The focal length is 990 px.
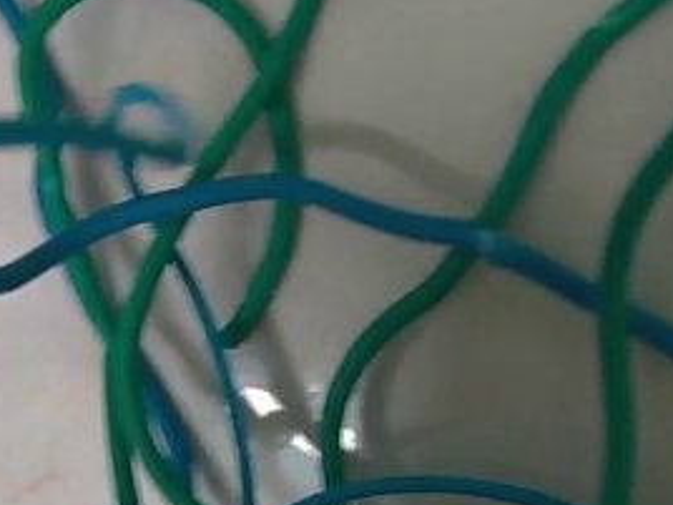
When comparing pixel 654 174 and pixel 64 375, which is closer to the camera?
pixel 654 174

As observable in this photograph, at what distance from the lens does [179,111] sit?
0.408 feet

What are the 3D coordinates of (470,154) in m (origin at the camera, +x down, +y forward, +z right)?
(-0.011, 0.111, 0.015)

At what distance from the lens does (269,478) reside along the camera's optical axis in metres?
0.13

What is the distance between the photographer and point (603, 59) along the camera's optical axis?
0.10 meters

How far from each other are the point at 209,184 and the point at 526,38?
0.132ft

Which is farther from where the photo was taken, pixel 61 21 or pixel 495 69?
pixel 61 21

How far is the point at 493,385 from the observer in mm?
113

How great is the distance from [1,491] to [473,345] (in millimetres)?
75

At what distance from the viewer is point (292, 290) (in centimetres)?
12.1

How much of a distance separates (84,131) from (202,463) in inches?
1.80

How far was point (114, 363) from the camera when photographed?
0.13 metres

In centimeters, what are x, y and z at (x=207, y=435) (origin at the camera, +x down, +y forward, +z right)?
(2.4, 12.9, -1.7)

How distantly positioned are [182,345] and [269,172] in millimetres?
26

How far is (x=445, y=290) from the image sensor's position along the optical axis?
0.369 feet

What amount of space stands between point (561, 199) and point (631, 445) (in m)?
0.03

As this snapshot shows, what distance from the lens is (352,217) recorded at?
0.377 feet

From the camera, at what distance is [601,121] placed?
0.344 ft

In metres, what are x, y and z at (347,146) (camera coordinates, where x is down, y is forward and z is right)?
(-0.012, 0.116, 0.001)

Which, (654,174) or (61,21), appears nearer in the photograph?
(654,174)
